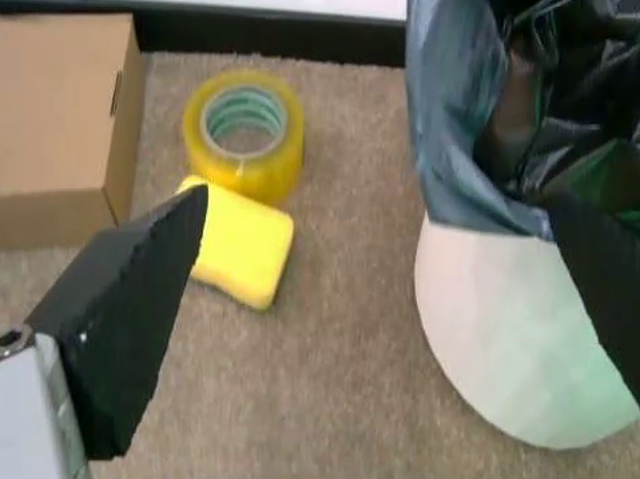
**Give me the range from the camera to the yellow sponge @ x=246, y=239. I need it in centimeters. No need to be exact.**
39 centimeters

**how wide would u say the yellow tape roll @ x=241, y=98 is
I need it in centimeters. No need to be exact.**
12 centimeters

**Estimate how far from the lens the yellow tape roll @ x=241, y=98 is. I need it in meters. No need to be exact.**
0.47 meters

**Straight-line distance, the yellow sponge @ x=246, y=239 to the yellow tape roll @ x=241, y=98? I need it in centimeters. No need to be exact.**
14 centimeters

